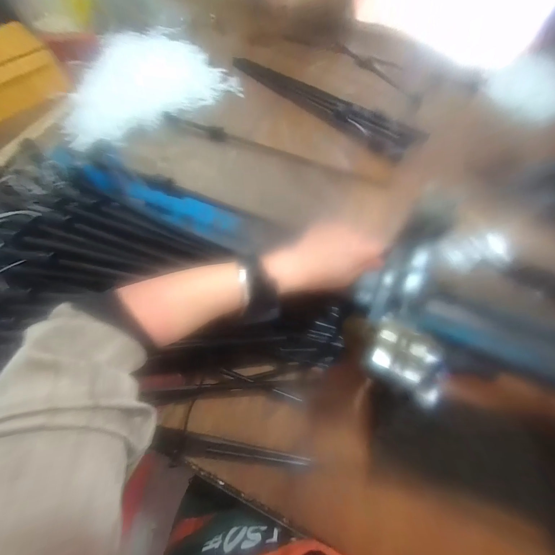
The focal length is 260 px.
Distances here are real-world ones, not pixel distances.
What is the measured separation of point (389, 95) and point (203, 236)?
69.2 centimetres

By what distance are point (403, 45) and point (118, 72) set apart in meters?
0.76

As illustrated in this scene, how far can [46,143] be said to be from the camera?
26.78 inches

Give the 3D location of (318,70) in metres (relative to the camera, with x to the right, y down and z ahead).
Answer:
(0.125, -0.628, 0.782)

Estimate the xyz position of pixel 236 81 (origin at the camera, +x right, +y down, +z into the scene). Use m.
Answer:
(-0.112, -0.542, 0.713)

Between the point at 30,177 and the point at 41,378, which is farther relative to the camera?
the point at 30,177

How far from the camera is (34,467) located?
126 millimetres

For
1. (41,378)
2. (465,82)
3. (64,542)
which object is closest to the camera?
(64,542)

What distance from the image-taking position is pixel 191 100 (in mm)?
685

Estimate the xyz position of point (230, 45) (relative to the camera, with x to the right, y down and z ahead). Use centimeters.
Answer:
(-14.3, -71.2, 79.1)

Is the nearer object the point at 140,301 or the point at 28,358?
the point at 28,358

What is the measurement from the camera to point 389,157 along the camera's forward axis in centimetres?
59.4

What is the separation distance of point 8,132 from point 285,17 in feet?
2.68

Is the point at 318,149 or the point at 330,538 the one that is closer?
the point at 330,538

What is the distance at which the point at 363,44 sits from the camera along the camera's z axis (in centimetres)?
71.0

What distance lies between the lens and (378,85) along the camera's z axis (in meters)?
0.74

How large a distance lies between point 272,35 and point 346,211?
2.012 ft

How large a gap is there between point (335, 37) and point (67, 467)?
100.8 cm

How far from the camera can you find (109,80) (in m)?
0.69

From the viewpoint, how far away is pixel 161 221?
1.442 feet

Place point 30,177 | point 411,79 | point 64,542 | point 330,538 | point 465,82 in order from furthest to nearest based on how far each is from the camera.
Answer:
point 411,79
point 465,82
point 30,177
point 330,538
point 64,542

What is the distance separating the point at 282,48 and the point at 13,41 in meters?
0.69

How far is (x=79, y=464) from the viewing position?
137mm
